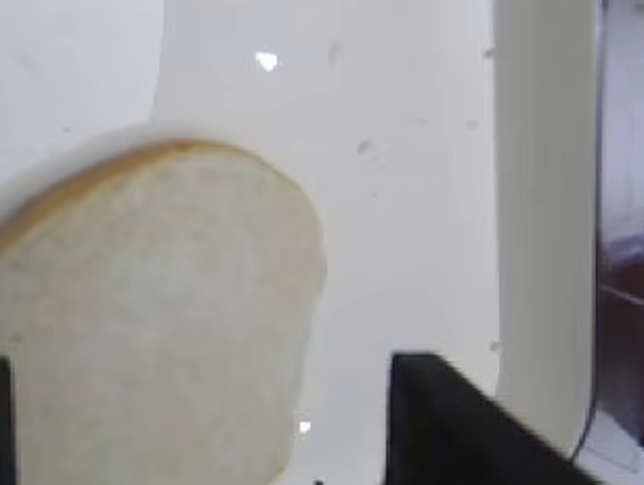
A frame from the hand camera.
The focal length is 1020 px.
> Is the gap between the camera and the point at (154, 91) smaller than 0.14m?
no
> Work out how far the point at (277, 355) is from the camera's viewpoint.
0.227m
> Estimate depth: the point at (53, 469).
0.204m
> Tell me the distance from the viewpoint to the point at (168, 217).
0.198m
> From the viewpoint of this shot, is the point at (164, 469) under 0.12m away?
no
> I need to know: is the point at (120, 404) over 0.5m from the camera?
no
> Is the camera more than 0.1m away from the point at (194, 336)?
yes
